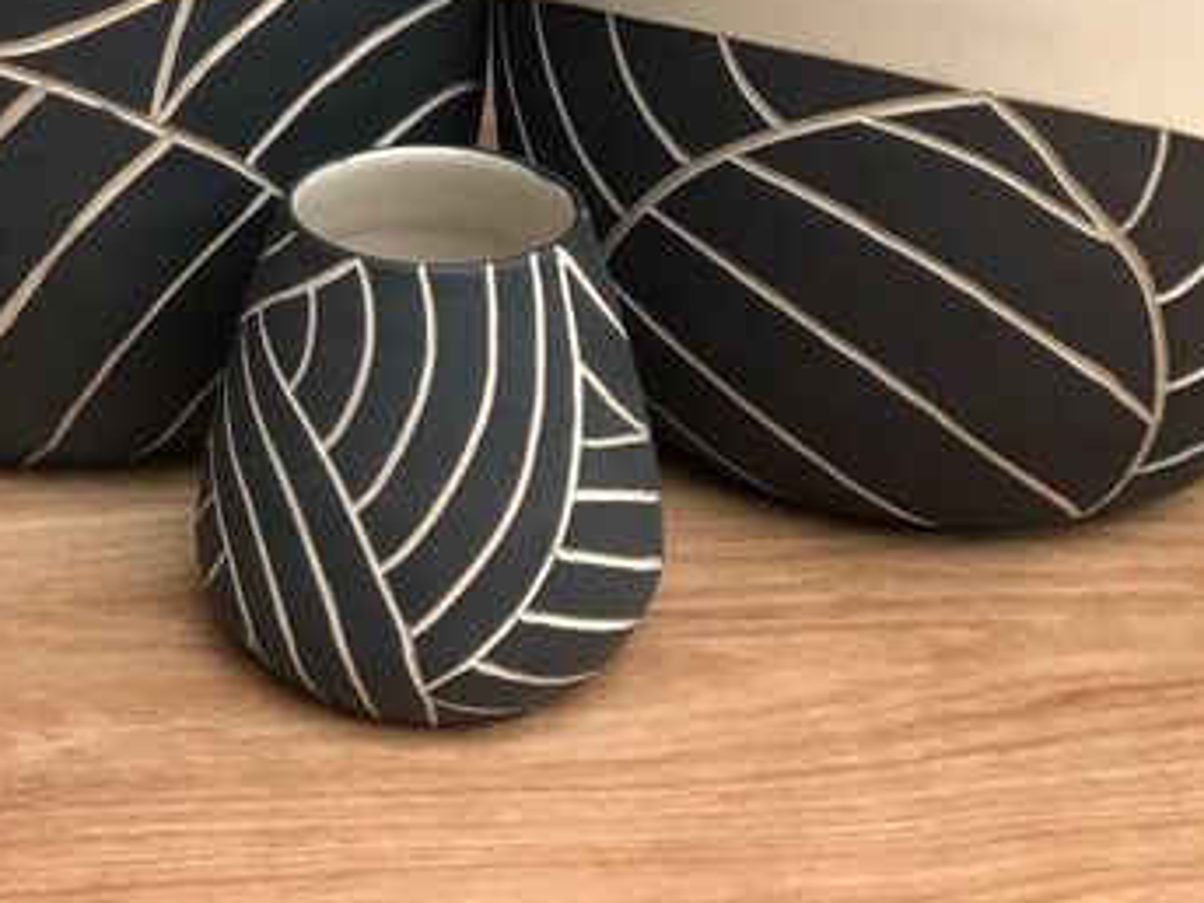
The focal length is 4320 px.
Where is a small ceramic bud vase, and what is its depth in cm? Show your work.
Pixel: (432, 442)
Endpoints: (425, 148), (439, 722)
Size in the image = √((439 - 425)² + (722 - 148)²) = 574 px
Physical size ≈ 11.1 cm
Distance from the camera = focal length × physical size / size in the image = 4320 × 11.1 / 574 = 83.5 cm
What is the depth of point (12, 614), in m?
0.887
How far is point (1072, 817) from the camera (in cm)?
82.7
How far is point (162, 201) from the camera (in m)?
0.894
